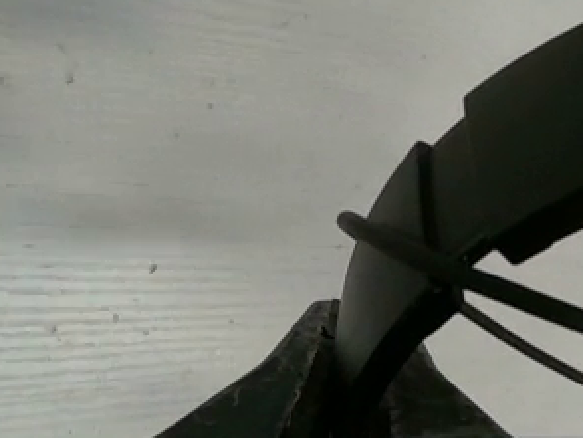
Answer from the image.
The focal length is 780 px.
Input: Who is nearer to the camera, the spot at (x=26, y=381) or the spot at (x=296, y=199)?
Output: The spot at (x=26, y=381).
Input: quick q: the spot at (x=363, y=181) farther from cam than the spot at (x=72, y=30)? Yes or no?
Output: Yes.
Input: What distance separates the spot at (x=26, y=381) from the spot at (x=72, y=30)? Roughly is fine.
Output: Approx. 10 cm.
